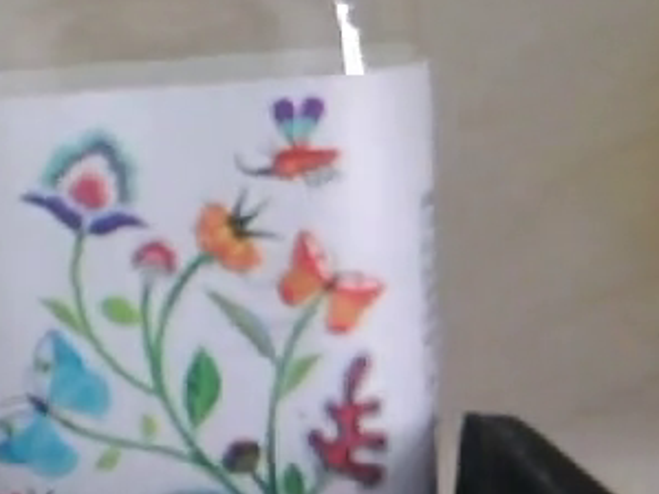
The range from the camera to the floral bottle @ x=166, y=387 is 10.9 cm.
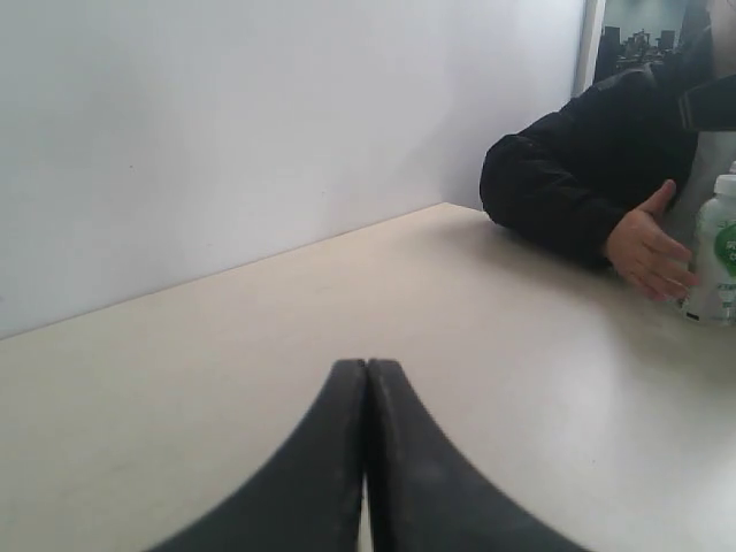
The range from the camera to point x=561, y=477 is 41.5 cm.
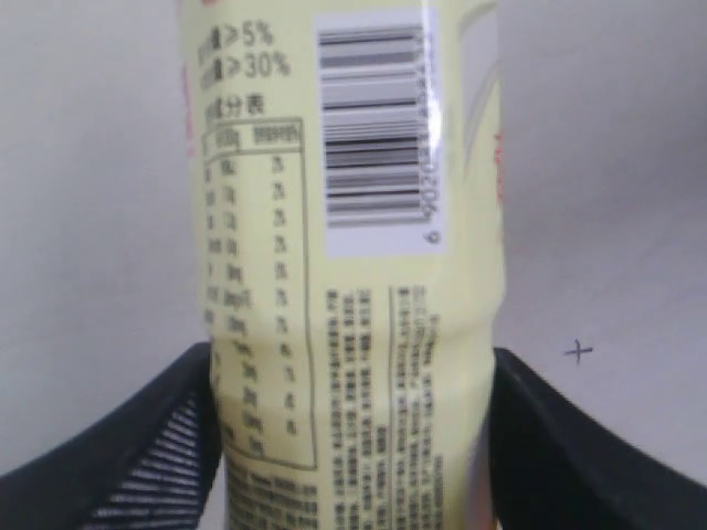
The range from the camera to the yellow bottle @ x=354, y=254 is 8.1 cm.
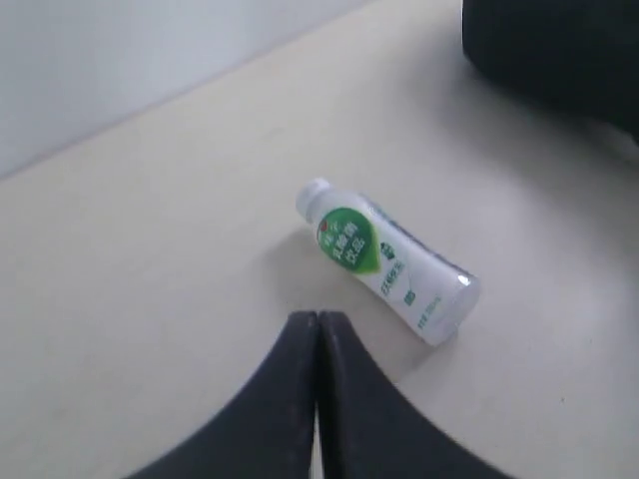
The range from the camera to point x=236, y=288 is 43.3 cm.
